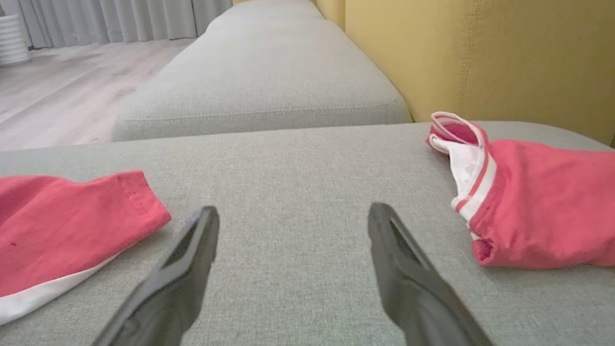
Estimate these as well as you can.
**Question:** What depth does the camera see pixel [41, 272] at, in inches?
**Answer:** Around 8.4 inches.

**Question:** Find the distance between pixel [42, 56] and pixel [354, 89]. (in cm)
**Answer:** About 350.3 centimeters apart.

